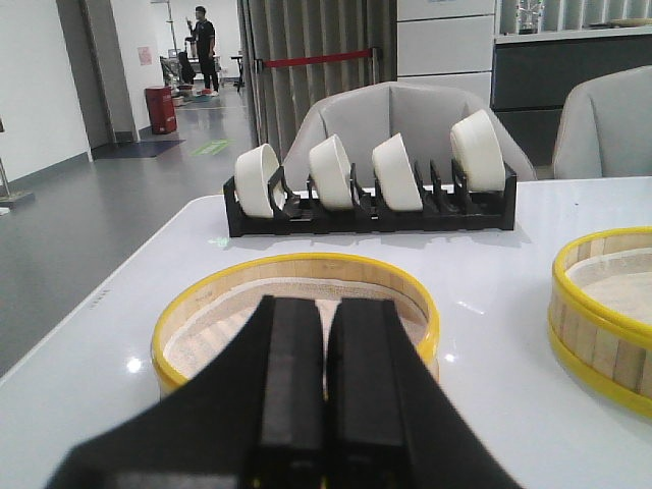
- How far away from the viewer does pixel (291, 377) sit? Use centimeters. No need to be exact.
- Around 9 cm.
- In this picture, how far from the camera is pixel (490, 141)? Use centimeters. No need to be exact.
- Around 65 cm.
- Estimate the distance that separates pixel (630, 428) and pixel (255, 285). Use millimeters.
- Around 322 mm.
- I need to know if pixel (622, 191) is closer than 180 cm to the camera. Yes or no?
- Yes.
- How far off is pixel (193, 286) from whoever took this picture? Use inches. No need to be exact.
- Around 17 in.
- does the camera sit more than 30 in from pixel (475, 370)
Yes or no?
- No.
